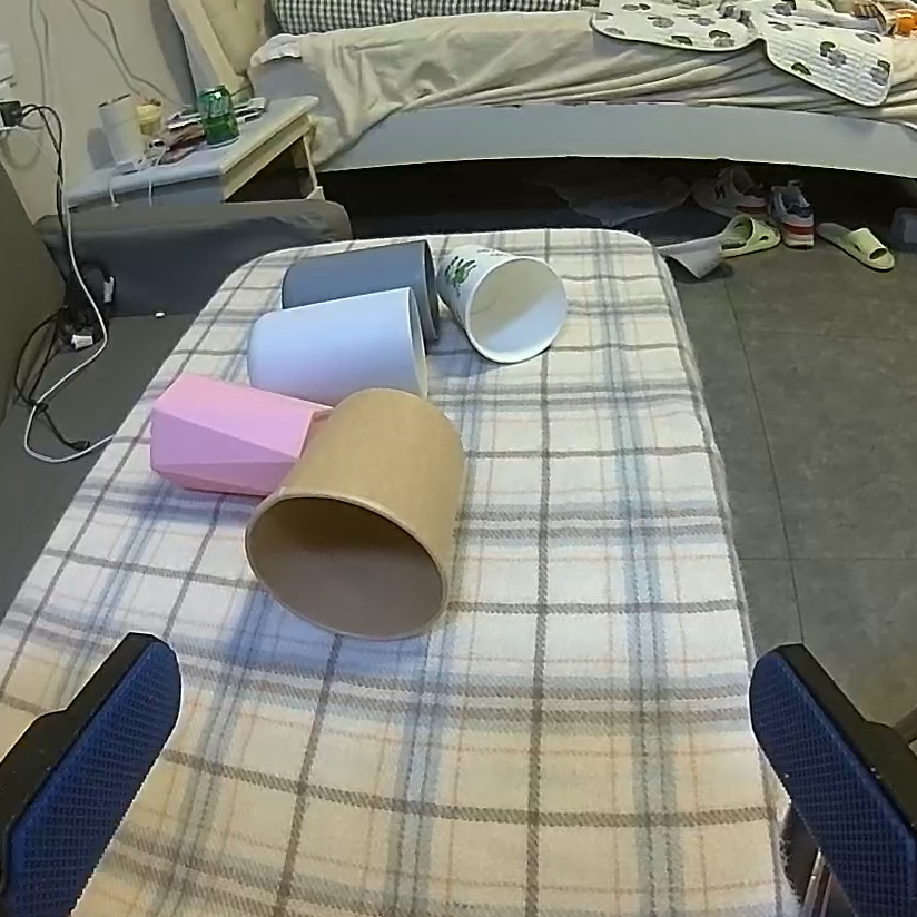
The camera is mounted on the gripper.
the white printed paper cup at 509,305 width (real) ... 8.7 cm
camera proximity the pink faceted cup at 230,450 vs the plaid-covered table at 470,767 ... the plaid-covered table
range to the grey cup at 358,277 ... 44.1 cm
